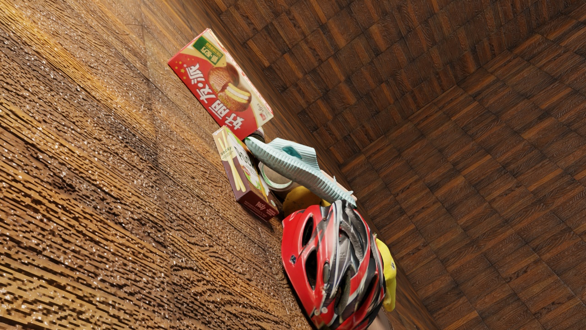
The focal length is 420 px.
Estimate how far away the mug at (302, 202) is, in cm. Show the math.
Edges: (284, 216), (330, 204)
Physical size ≈ 11.1 cm
Apparent size = √((330 − 284)² + (216 − 204)²) = 48 px
Depth = focal length × physical size ÷ apparent size = 420 × 11.1 ÷ 48 = 97.1 cm
